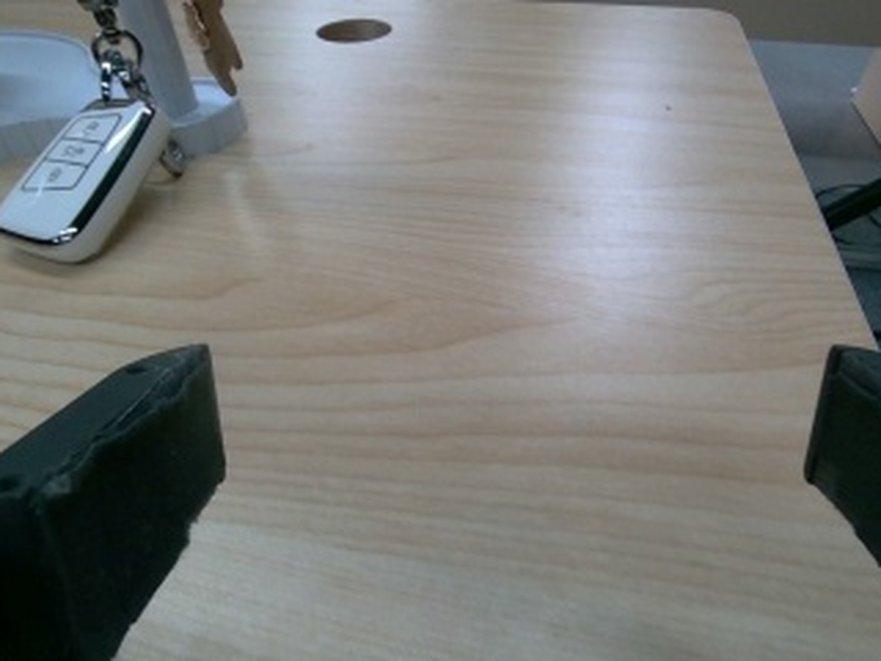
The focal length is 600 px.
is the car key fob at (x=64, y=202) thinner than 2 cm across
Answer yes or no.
no

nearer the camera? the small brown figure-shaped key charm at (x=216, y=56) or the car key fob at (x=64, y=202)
car key fob

